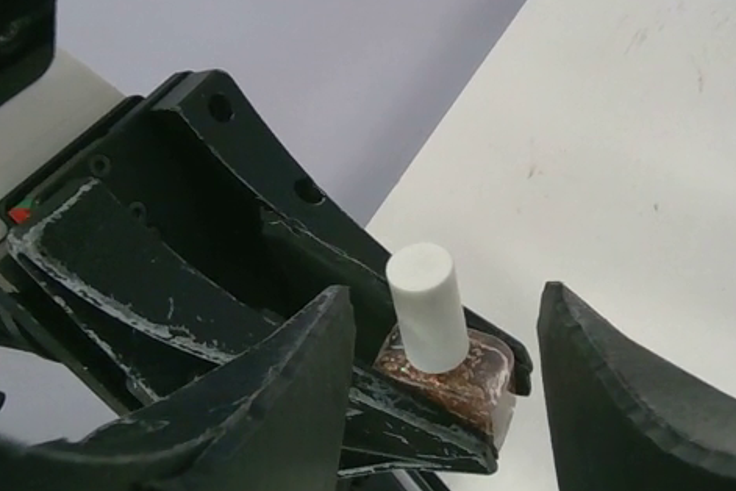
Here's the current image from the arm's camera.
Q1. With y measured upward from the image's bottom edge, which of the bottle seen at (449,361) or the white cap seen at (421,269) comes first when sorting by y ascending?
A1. the bottle

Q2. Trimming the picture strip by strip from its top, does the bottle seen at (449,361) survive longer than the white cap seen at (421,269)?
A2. yes

